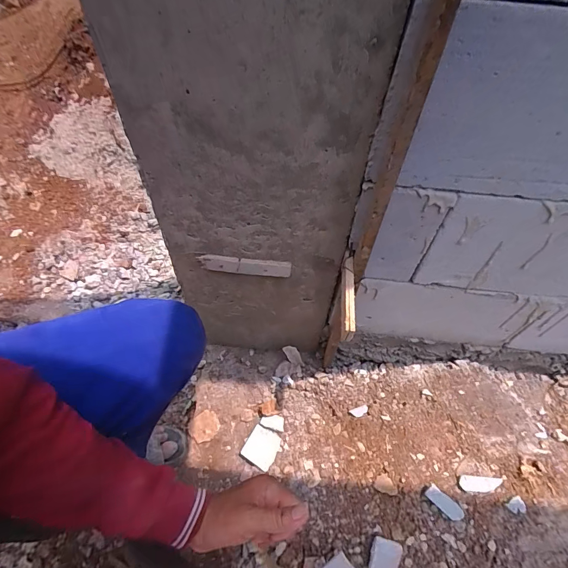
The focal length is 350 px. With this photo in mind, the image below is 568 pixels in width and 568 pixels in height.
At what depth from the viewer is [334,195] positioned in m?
0.487

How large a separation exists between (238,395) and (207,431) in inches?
4.26

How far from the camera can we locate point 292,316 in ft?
2.548

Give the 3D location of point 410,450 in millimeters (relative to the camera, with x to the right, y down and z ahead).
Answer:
(261, 342, 720)

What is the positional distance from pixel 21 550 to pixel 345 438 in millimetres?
685

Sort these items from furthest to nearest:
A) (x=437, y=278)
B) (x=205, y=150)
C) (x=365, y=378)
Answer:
1. (x=365, y=378)
2. (x=437, y=278)
3. (x=205, y=150)

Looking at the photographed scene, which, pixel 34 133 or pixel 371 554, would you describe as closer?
pixel 371 554

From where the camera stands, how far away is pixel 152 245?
3.524 ft

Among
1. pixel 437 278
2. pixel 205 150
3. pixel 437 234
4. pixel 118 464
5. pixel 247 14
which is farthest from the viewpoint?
pixel 437 278

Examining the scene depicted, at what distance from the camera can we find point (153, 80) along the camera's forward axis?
37.2cm

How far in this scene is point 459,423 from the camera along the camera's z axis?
0.746 m

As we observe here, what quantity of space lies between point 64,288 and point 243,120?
88.9cm

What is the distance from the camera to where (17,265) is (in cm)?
105.0

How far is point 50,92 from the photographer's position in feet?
3.815

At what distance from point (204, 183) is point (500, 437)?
29.64 inches

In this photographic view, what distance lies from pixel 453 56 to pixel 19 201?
130.5 cm

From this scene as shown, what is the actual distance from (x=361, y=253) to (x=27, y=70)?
149.6 cm

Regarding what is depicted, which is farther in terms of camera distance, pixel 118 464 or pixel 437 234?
pixel 437 234

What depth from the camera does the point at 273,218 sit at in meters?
0.531

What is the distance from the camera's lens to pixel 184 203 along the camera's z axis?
0.525 metres

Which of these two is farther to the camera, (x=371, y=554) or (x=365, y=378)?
(x=365, y=378)

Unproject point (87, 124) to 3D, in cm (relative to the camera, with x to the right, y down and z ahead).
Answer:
(-62.0, -50.2, 110.3)

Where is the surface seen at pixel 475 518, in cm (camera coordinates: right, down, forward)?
(34.7, 42.5, 63.6)
